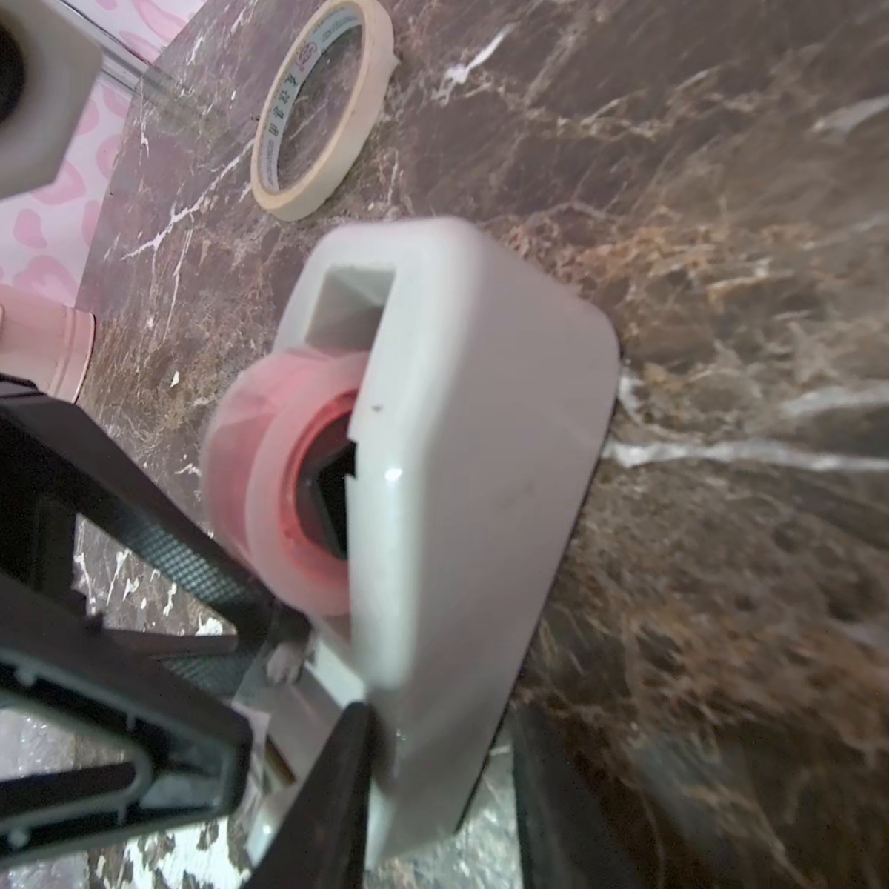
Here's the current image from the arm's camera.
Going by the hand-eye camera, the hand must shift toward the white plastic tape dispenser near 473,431 up.
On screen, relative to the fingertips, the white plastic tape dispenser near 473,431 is higher.
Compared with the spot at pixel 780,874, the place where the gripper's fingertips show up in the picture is higher.
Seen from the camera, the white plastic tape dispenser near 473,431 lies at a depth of 81 mm.
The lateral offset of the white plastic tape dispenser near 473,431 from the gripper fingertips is 5 mm right.
